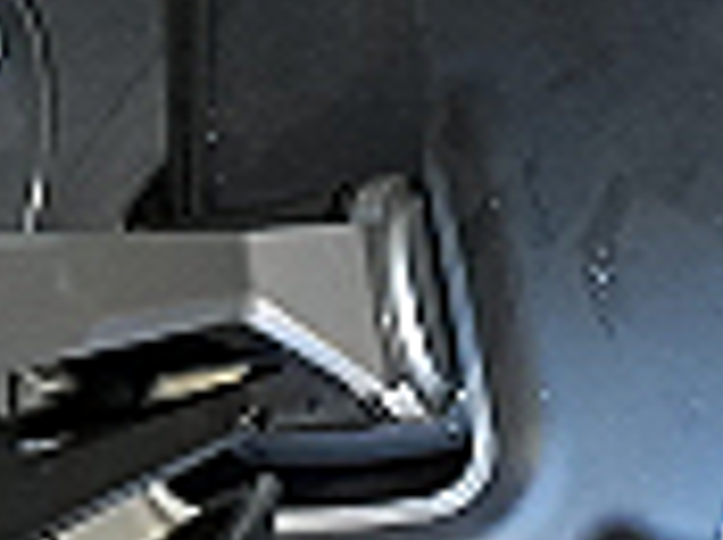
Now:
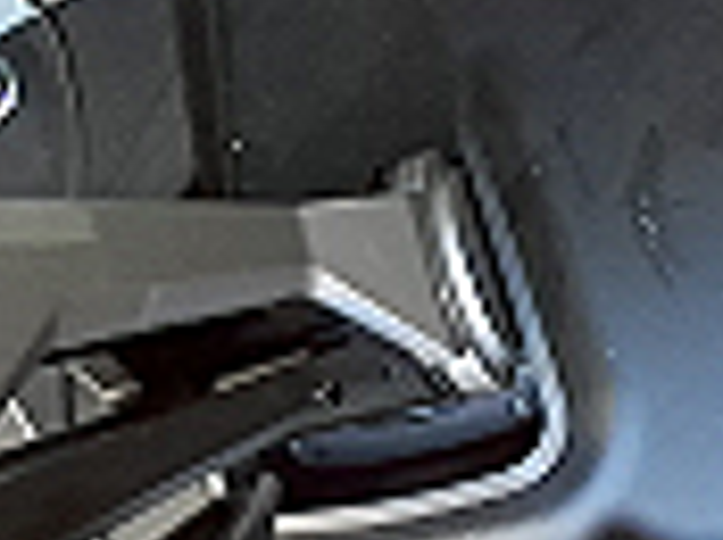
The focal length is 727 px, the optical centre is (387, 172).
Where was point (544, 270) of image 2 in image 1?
[493, 308]
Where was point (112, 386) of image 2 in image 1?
[51, 377]
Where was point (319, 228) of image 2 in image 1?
[264, 254]
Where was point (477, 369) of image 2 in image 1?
[410, 400]
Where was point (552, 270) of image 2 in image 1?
[500, 307]
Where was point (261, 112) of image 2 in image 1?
[240, 105]
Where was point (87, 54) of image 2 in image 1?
[72, 23]
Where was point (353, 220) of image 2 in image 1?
[301, 247]
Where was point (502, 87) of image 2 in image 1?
[477, 116]
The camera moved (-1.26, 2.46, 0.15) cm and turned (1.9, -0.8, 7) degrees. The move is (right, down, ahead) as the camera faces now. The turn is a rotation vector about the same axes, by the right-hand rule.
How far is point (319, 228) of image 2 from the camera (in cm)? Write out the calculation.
In image 1: (264, 254)
Lens distortion: small
With the camera's turn undone = (264, 254) rotated by (-1.9, 0.8, -7) degrees = (286, 292)
Shift in y = 292 - 228 = 64 px
Pixels from centre = 292 - 172 = 120 px
Depth = (focal length * move down - pixels from centre * move ahead) / shift = (727 * 2.46 - 120 * 0.15) / 64 = (1788.42 - 18) / 64 = 1770.42 / 64 = 27.7 cm
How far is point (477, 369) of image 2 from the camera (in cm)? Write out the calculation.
In image 1: (410, 400)
Lens distortion: small
With the camera's turn undone = (410, 400) rotated by (-1.9, 0.8, -7) degrees = (450, 422)
Shift in y = 422 - 369 = 53 px
Pixels from centre = 422 - 172 = 250 px
Depth = (focal length * move down - pixels from centre * move ahead) / shift = (727 * 2.46 - 250 * 0.15) / 53 = (1788.42 - 37.5) / 53 = 1750.92 / 53 = 33.0 cm
